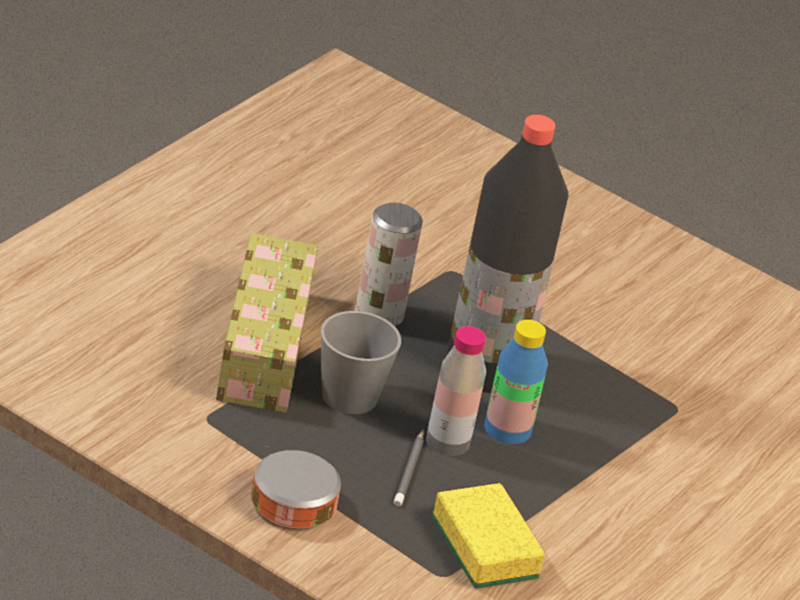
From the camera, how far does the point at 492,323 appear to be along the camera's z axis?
10.115ft

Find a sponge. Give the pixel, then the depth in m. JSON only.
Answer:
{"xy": [488, 536], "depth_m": 2.898}

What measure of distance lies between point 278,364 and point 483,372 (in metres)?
0.207

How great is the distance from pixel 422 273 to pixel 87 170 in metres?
1.786

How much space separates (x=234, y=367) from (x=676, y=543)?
18.81 inches

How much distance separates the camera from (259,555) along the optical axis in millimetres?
2875

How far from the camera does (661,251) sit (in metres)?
3.400

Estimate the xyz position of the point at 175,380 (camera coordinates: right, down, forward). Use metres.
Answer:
(-0.230, 0.083, 3.071)

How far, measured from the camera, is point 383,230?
312.0 cm

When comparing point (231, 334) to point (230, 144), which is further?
point (230, 144)

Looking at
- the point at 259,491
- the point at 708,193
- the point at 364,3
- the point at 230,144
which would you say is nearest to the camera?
the point at 259,491

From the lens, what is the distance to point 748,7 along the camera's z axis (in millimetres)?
5779

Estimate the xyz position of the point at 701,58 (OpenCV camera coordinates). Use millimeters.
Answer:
(563, -451, 5595)

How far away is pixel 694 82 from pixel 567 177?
207.5 centimetres

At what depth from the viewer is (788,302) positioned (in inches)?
132.22

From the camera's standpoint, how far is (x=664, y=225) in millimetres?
3444

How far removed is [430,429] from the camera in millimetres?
3041

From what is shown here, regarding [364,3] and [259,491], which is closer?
[259,491]
